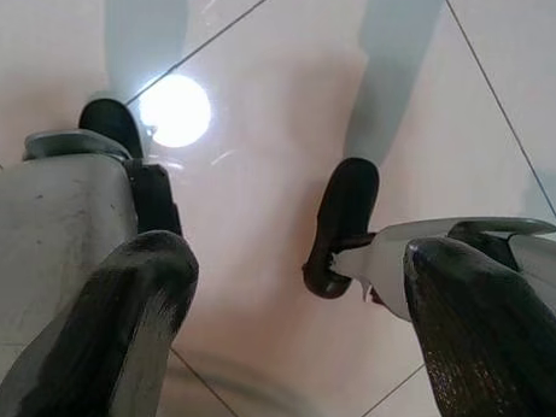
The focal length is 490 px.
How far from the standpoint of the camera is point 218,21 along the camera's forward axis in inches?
23.15

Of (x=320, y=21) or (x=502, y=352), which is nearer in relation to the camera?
(x=502, y=352)

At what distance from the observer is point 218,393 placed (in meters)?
0.710

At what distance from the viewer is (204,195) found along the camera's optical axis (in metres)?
0.643

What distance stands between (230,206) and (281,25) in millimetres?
239

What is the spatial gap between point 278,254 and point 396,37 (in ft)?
1.084

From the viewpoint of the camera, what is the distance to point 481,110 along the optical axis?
2.304ft

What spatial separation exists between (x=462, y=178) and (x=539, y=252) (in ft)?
1.456

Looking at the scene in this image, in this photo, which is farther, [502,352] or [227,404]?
[227,404]

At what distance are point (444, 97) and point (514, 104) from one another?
11.0 centimetres

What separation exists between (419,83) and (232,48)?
26.0 cm

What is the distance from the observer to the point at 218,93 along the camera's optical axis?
0.611m

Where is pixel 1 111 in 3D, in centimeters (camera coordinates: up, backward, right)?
(11.3, -55.4, -32.2)

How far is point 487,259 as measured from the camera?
3.48 inches

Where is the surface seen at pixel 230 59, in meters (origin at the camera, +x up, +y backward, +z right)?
(0.184, -0.603, -0.059)

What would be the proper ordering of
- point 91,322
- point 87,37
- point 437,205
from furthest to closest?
point 437,205, point 87,37, point 91,322

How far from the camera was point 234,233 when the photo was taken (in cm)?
66.3

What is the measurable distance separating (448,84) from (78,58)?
481 millimetres

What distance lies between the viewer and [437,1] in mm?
647

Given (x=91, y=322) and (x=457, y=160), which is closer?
(x=91, y=322)

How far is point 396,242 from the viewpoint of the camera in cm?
45.5

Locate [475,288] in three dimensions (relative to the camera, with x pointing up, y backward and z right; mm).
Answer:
(-13, -77, 31)

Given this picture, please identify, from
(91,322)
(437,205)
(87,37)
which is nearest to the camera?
(91,322)
